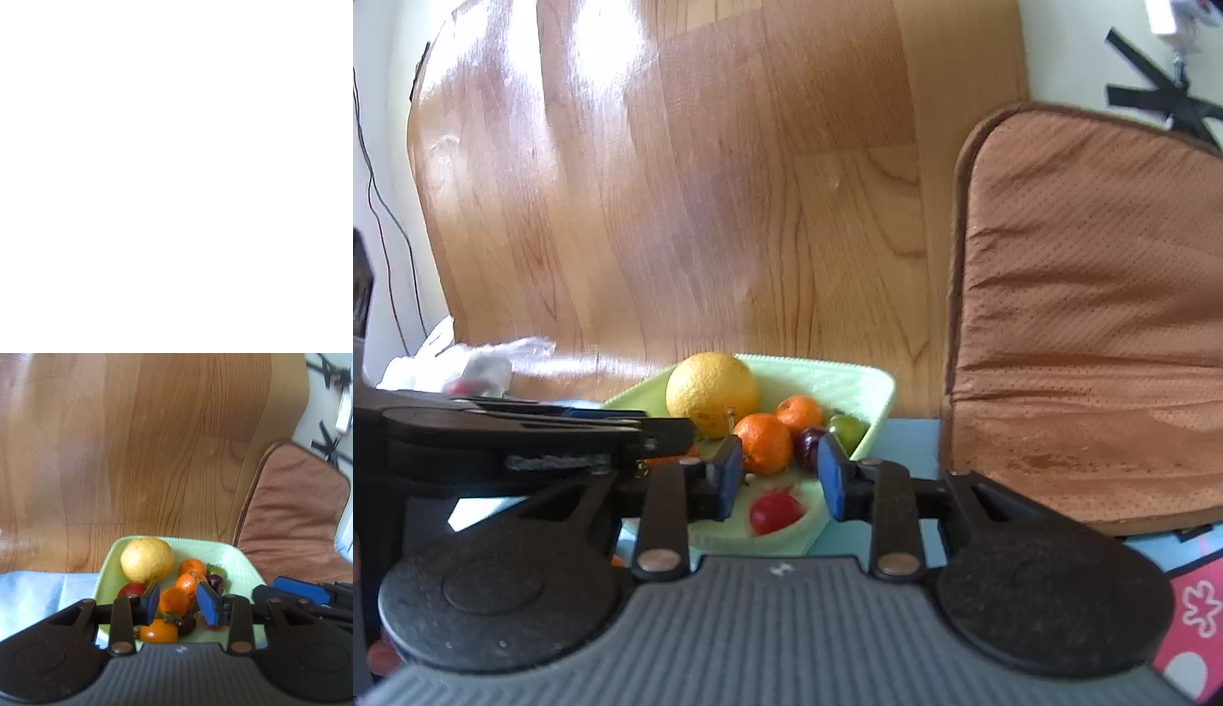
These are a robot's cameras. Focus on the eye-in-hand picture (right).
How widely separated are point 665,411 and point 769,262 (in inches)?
5.56

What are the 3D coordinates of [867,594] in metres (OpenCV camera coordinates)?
(0.012, 0.035, 0.049)

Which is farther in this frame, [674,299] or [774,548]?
[674,299]

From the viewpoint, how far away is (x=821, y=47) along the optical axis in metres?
0.22

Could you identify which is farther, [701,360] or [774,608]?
[701,360]

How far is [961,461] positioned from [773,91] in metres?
0.28

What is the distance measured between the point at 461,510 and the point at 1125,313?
0.53m

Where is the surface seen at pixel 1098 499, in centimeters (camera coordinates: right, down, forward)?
(17.2, 8.1, 15.7)

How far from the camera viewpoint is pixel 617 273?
0.36 metres

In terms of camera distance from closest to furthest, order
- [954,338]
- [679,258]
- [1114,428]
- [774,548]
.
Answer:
[774,548], [1114,428], [954,338], [679,258]

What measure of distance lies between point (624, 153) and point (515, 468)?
0.973 ft

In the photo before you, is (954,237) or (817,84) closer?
(817,84)

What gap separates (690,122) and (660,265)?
13.1cm

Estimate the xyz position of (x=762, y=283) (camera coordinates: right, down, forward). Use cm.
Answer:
(-1.3, -5.4, 33.1)

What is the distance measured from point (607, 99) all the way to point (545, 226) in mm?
157

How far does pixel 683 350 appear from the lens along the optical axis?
0.38m

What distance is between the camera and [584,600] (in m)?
0.04

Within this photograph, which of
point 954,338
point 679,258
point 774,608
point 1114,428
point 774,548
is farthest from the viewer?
point 679,258

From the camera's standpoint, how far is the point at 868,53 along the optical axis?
21.1cm

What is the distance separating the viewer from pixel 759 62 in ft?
0.77

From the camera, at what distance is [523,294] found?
1.393 feet

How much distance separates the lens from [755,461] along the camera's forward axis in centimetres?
23.2

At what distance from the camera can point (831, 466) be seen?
11.0 centimetres
